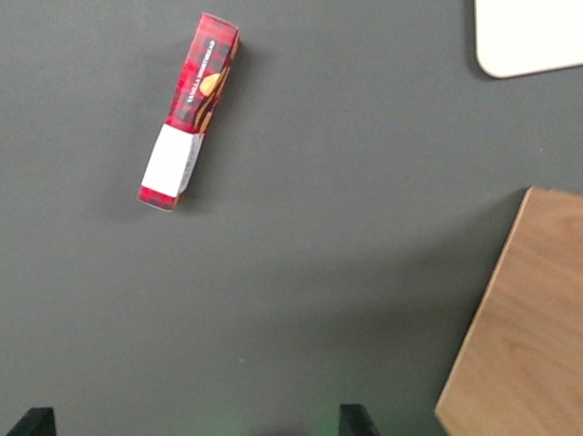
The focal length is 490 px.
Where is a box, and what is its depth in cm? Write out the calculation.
Location: (189, 110)
Edge pixels: (155, 206), (224, 19)
Size in the image = √((224 − 155)² + (206 − 19)²) = 199 px
True size ≈ 21.0 cm
Distance from the camera = focal length × true size / size in the image = 490 × 21.0 / 199 = 51.7 cm
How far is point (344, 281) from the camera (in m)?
0.673
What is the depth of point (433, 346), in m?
0.696
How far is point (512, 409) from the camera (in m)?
0.551
